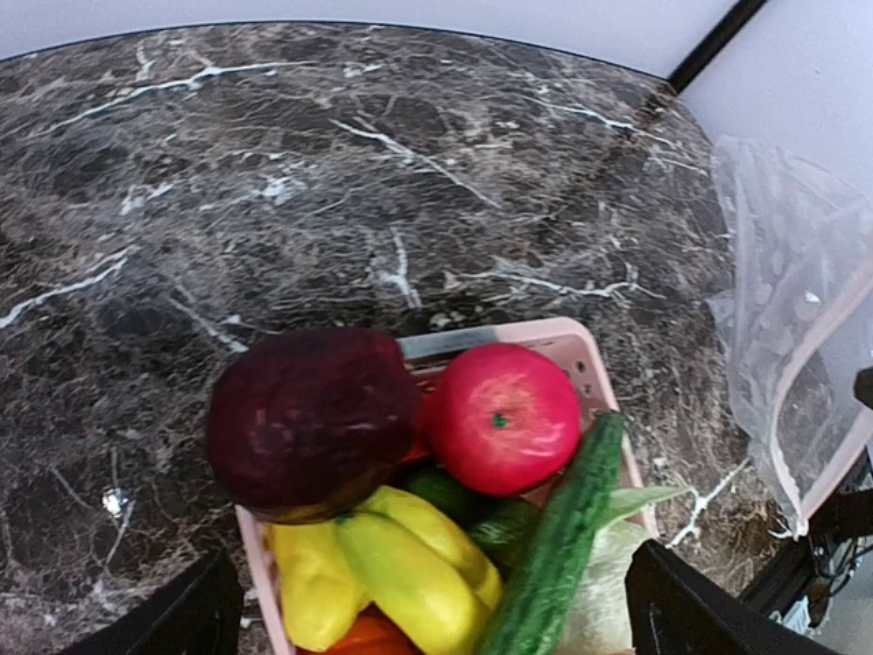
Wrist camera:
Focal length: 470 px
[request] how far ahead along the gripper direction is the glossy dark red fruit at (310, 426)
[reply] 5.5 centimeters
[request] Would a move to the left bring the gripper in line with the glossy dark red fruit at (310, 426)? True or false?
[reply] true
